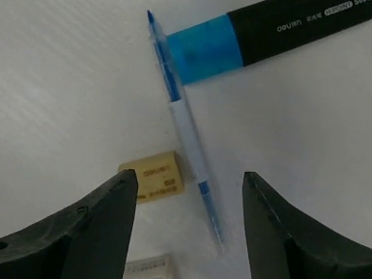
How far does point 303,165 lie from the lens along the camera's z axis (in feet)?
0.71

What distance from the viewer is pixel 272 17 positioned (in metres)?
0.17

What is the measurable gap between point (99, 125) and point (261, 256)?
0.436 feet

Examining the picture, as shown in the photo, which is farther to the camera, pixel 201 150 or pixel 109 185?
pixel 201 150

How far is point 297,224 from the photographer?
90 mm

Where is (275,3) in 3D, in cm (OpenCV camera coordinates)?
(4.2, -6.4, 17.6)

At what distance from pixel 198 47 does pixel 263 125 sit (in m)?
0.06

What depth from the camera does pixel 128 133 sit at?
20.8 cm

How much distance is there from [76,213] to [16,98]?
4.90 inches

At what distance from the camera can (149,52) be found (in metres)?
0.19

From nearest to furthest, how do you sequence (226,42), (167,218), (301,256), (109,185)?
(301,256) < (109,185) < (226,42) < (167,218)

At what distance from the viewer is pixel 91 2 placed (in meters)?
0.18

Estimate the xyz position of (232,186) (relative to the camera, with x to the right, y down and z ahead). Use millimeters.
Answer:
(27, 27, 220)

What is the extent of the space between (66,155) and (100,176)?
0.073ft

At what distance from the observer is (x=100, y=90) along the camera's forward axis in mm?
200

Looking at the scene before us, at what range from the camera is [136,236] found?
0.23 metres

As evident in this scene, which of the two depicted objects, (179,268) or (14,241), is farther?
(179,268)

